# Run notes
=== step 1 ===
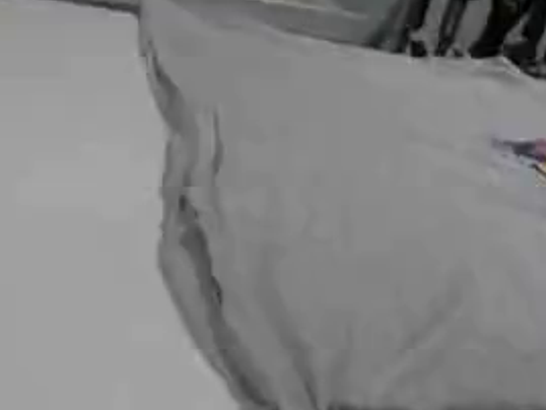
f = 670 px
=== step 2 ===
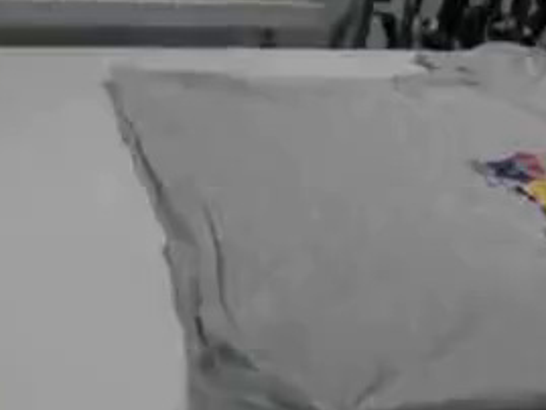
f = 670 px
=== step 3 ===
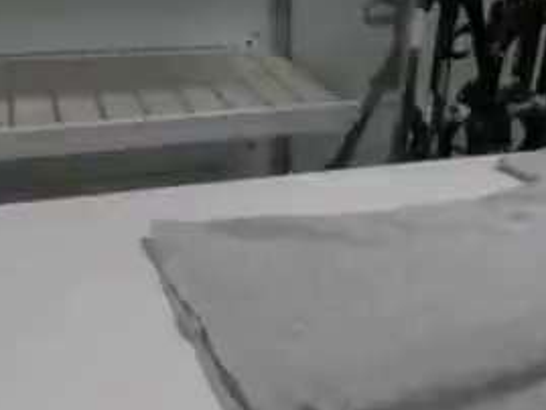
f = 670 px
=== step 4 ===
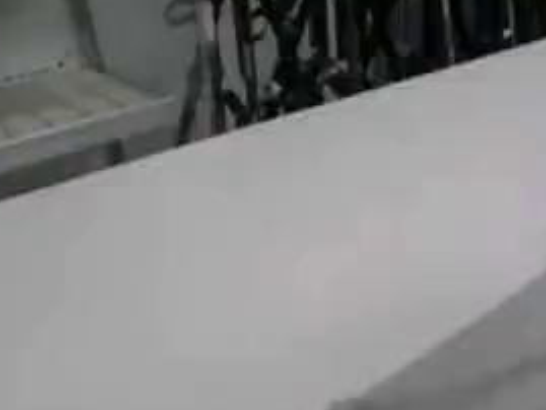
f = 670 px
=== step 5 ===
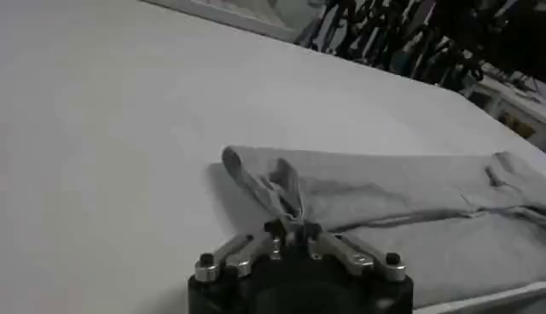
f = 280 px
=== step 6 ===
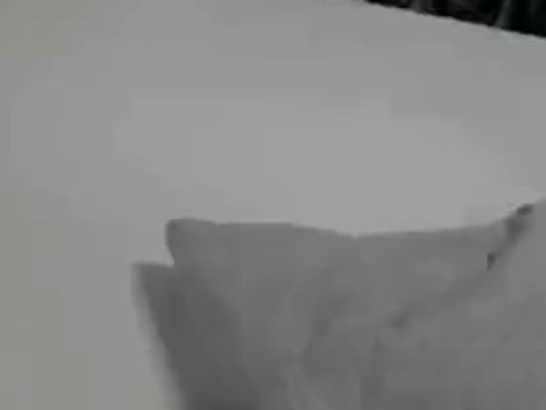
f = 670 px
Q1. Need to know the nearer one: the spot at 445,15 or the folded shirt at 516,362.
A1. the folded shirt at 516,362

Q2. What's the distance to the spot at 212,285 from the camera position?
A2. 290 millimeters

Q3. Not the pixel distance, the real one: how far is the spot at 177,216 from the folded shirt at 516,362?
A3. 176 millimeters

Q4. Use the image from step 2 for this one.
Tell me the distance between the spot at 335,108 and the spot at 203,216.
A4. 225 millimeters

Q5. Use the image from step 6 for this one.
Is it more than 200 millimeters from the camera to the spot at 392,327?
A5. yep

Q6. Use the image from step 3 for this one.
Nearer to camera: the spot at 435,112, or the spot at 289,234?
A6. the spot at 289,234

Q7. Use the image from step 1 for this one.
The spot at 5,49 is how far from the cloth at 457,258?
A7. 334 millimeters

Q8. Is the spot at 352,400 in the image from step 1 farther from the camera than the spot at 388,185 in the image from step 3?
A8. nope

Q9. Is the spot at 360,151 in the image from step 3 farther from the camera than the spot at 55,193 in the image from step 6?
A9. yep

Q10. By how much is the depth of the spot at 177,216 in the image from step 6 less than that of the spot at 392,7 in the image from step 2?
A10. 1120 millimeters

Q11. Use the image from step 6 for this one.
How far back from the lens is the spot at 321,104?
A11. 481 millimeters

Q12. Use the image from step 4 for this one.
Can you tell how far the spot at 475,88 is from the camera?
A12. 800 millimeters

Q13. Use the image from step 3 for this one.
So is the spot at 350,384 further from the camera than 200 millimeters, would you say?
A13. yep

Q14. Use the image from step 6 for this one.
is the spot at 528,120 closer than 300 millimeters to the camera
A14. nope

